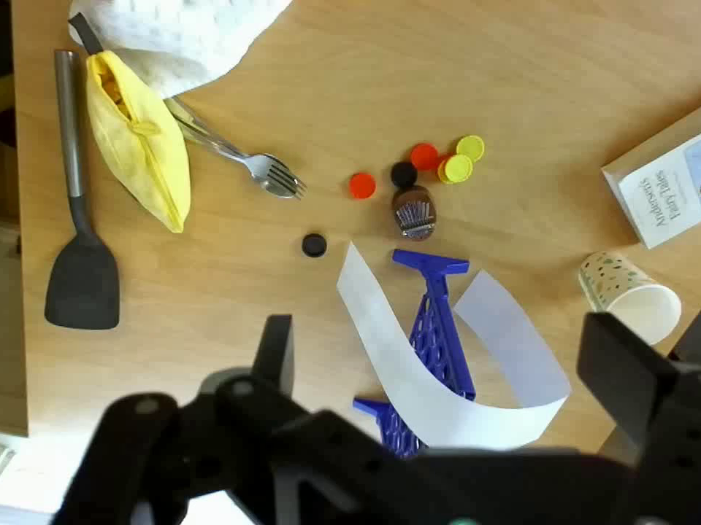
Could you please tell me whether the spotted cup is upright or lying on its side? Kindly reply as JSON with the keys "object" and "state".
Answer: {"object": "spotted cup", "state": "lying on its side"}
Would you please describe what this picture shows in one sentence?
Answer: The picture shows a wooden table from above with a black spatula, a yellow banana-shaped pouch, a fork, coloured discs, a blue plastic rack, a curled strip of white paper, a cup and a fairy tale book or box, with dark gripper parts at the bottom edge.
Tell me how far into the scene the spatula at pixel (x=83, y=280) sits, measured from the camera. Report lengths in centimetres.
Answer: 69.5
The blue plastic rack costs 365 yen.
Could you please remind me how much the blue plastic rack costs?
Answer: It costs 365 yen.
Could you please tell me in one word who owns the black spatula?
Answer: Unknown
Tell me the distance from the camera to the cup at pixel (x=627, y=292). Report lengths in centimetres.
Answer: 62.2
Can you tell how far the yellow pouch at pixel (x=138, y=138) is from the camera (centimetres)?
Answer: 56.7
